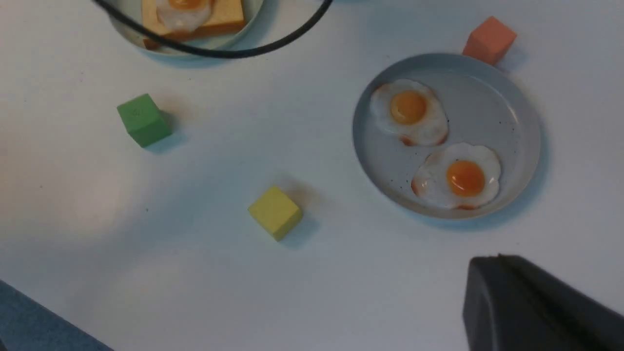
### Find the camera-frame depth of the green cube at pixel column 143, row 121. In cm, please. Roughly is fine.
43cm.

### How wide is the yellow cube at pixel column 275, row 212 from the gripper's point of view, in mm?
44mm.

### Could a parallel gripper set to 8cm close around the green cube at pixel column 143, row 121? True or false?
True.

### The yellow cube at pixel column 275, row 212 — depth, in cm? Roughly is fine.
40cm.

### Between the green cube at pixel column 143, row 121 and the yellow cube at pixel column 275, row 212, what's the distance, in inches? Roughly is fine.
6in.

